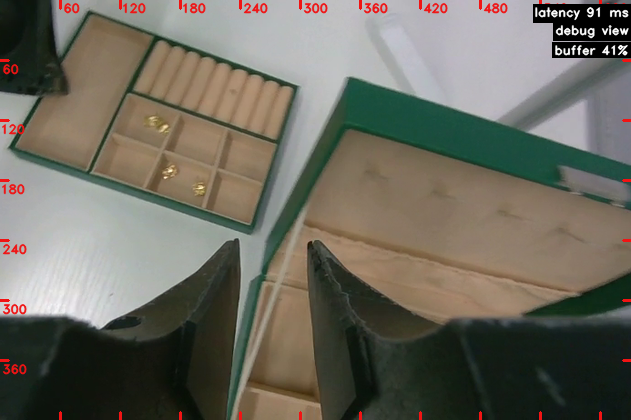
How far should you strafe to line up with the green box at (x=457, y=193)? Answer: Right by 9.6 centimeters
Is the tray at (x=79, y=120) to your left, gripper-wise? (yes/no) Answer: Yes
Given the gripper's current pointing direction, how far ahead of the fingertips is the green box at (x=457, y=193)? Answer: 5.1 centimeters
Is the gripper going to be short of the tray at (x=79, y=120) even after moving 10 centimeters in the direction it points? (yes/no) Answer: Yes
